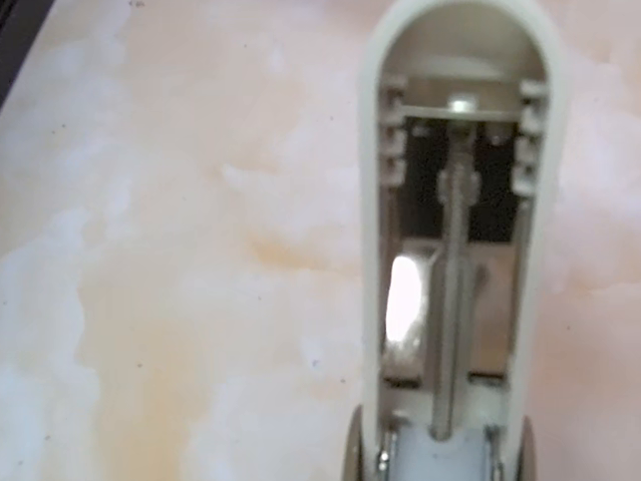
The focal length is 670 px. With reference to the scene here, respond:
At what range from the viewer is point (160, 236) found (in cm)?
15.2

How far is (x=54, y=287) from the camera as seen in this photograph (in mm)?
147

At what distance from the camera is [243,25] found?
19.1cm

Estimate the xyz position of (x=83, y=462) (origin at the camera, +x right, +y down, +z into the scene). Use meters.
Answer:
(-0.042, 0.038, 0.123)

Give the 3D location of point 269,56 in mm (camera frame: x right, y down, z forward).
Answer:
(-11, -41, 183)

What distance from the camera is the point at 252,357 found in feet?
0.432

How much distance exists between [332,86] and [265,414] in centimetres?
8.3

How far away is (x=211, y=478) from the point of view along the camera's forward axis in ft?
0.387

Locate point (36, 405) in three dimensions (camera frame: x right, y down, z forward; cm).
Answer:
(-5.2, 3.0, 13.1)

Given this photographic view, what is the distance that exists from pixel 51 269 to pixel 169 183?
0.100ft

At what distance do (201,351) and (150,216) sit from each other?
36 mm

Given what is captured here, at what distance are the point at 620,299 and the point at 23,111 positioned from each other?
0.145 m

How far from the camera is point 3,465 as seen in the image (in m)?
0.125

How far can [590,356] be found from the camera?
0.123 metres

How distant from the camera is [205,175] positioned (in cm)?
16.1

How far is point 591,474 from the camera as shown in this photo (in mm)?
109
